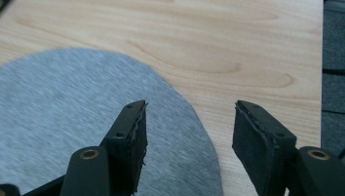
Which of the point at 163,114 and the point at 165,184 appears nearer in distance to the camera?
the point at 165,184

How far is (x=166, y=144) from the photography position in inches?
5.83

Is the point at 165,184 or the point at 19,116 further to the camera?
the point at 19,116

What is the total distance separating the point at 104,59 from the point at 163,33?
0.056 m

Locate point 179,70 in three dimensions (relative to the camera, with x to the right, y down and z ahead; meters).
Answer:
(0.006, -0.022, 0.174)

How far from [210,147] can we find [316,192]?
0.095 meters

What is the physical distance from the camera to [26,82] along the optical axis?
171 millimetres

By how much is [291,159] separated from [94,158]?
2.45 inches

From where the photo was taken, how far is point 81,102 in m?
0.163

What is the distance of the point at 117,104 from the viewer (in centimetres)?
16.2

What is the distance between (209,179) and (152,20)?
0.145 metres

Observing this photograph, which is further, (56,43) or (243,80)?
(56,43)

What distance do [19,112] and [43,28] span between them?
0.086 meters

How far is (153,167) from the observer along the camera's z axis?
0.141 m

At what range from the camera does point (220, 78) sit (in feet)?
0.556

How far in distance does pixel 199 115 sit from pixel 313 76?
9.6cm

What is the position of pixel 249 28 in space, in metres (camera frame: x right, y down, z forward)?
(0.068, -0.061, 0.188)

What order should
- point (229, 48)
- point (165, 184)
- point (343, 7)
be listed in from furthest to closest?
point (343, 7), point (229, 48), point (165, 184)

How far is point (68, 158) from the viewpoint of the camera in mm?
145

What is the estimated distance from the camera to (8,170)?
0.144m

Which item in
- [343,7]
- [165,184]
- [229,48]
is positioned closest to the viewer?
[165,184]

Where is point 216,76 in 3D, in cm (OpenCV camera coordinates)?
(3.5, -1.7, 17.0)

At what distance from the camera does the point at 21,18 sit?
207 millimetres
